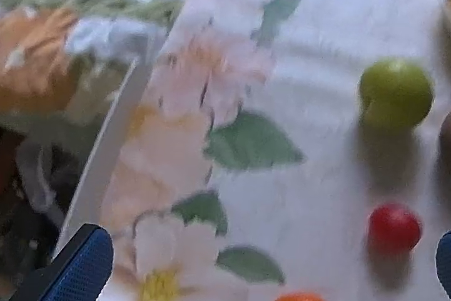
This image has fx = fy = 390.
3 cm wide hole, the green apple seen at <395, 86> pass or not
No
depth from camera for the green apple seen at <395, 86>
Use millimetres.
246
